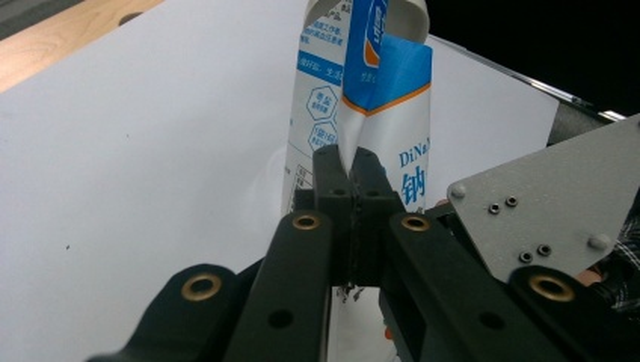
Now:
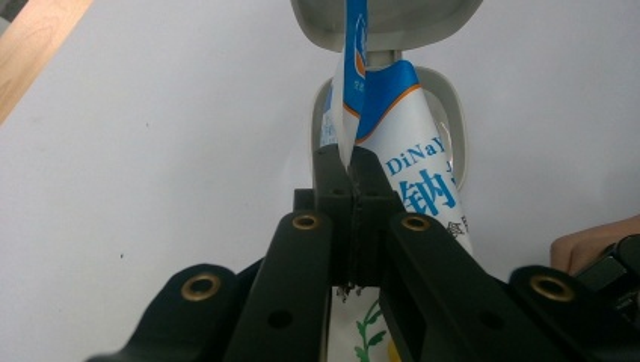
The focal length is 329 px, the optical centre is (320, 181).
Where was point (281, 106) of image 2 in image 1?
[254, 140]
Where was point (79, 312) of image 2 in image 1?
out of view
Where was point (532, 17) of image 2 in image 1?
[441, 112]
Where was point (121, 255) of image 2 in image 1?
[66, 247]
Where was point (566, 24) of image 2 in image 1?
[462, 121]
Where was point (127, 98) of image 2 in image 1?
[112, 112]
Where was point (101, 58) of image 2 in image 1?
[96, 78]
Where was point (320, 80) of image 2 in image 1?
[289, 127]
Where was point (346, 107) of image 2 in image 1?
moved
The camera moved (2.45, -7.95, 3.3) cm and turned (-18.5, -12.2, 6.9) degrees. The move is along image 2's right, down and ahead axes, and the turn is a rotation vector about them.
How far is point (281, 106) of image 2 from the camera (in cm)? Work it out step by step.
In image 1: (254, 140)
Lens distortion: small
Corrected for the turn = (254, 140) rotated by (18.5, 12.2, -6.9) degrees = (311, 30)
Shift in y = 30 - 106 = -76 px
Pixels from centre = 30 - 181 = -151 px
Depth = (focal length * move down - pixels from centre * move ahead) / shift = (329 * (-7.95) - (-151) * 3.3) / (-76) = (-2615.55 - (-498.3)) / (-76) = -2117.25 / (-76) = 27.9 cm
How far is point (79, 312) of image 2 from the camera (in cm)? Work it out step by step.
In image 1: out of view, so can't triangulate
Depth by eye ≈ 26.0 cm
